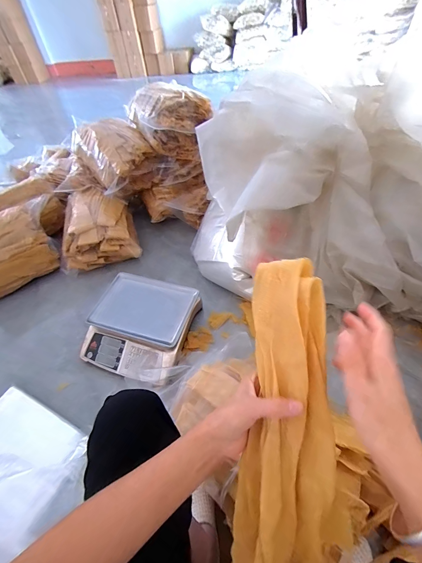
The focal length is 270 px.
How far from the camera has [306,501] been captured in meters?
0.292

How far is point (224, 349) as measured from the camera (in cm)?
79.3

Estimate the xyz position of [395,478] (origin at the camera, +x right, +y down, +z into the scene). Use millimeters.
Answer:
(144, 154, 213)

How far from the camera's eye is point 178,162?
3.937 feet

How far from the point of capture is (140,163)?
1165 millimetres

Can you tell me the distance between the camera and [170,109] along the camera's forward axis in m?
1.022

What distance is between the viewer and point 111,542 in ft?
0.894

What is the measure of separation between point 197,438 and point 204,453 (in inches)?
0.71

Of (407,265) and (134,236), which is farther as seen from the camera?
(134,236)

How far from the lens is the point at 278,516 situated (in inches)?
11.43

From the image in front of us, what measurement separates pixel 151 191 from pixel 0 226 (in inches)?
24.41

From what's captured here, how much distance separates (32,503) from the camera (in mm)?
626

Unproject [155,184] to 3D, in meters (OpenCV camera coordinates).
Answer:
(-0.263, -0.462, 1.293)

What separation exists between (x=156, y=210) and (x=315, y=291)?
3.592 feet

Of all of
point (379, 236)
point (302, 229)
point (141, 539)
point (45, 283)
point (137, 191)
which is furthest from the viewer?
point (137, 191)

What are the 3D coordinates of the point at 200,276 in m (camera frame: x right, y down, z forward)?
(-0.047, -0.020, 1.160)

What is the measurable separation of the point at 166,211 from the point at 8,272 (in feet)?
2.245

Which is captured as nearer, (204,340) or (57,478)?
(57,478)

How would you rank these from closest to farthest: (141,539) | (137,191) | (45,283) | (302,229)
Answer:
1. (141,539)
2. (302,229)
3. (45,283)
4. (137,191)

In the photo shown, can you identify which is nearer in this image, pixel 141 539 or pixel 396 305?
pixel 141 539

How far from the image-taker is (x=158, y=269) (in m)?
1.218

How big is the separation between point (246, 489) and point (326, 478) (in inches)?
3.99

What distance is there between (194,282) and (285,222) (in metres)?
0.447
